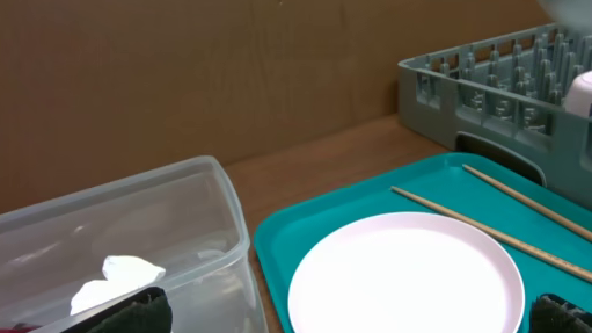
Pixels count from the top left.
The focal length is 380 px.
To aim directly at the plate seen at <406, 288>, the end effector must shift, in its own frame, down.
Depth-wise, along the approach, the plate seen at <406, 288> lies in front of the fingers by 18 centimeters.
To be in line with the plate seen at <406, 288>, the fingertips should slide 5 centimeters to the right.
